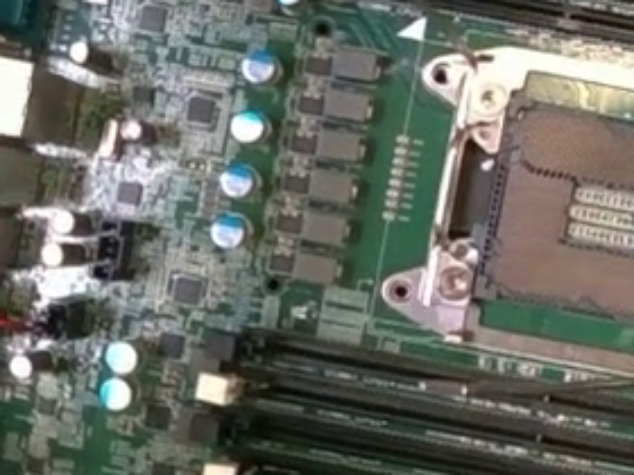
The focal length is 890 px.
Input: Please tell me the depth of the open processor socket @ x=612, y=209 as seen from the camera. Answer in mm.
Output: 221 mm.
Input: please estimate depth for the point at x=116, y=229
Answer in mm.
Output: 229 mm.
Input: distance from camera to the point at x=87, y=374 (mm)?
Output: 239 mm.
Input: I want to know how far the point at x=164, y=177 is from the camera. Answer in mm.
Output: 236 mm.
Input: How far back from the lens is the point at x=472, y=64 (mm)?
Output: 219 mm.
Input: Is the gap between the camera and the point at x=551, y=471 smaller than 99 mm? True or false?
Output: False.
